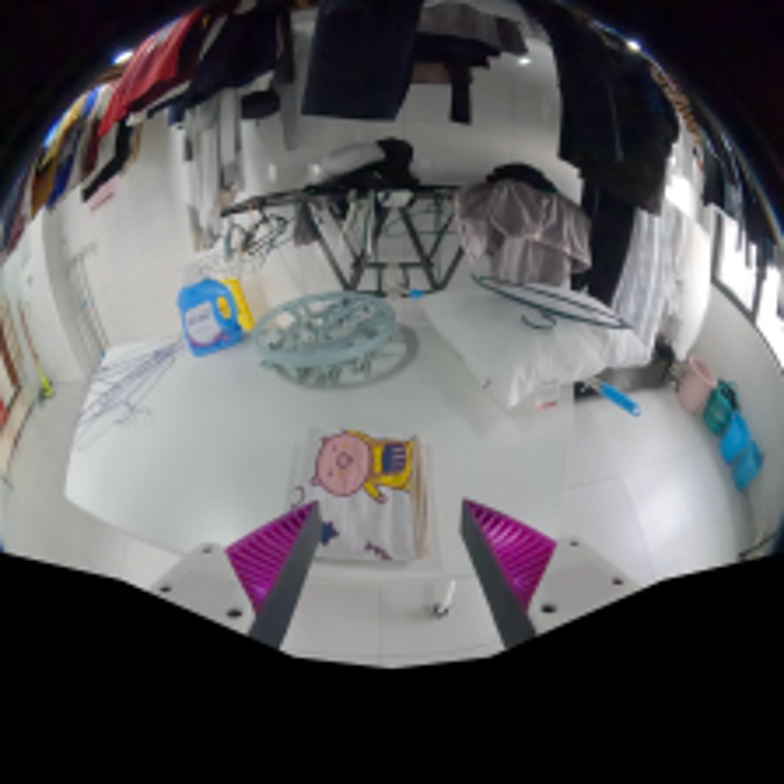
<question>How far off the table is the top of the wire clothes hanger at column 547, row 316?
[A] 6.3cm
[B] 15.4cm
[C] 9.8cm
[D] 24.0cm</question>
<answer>B</answer>
